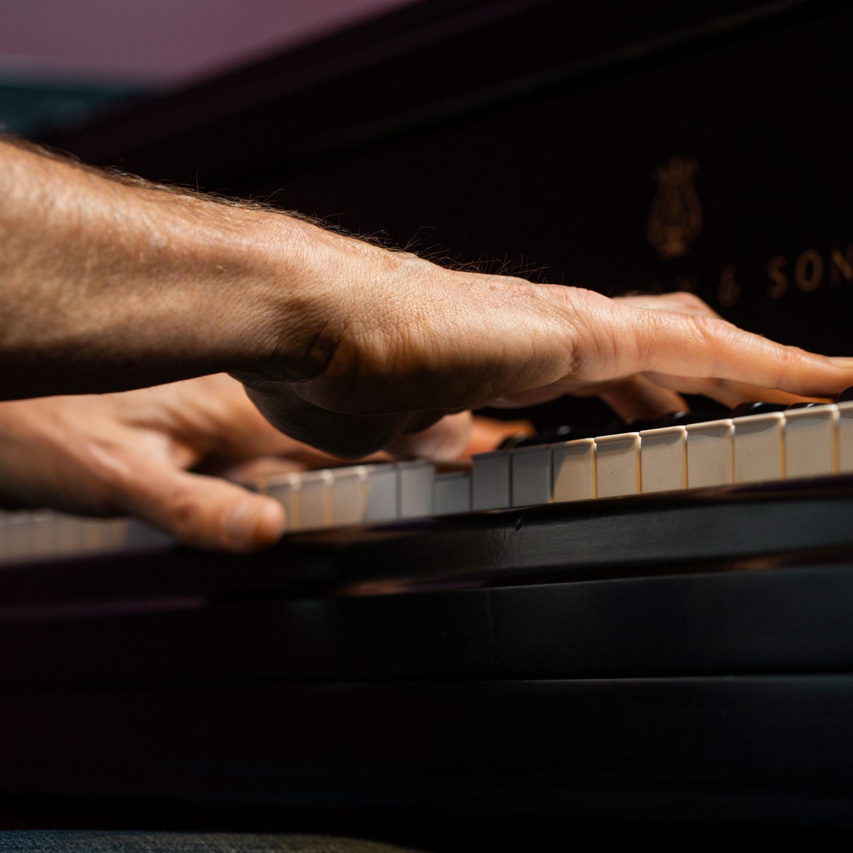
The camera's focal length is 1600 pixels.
Question: Does the white piano key at (810, 441) fit in 0.009 m of space side to side? Reply YES or NO.
Answer: NO

Question: Find the distance between the white piano key at (810, 441) and the camera. (in m)
Answer: The depth of the white piano key at (810, 441) is 0.677 m.

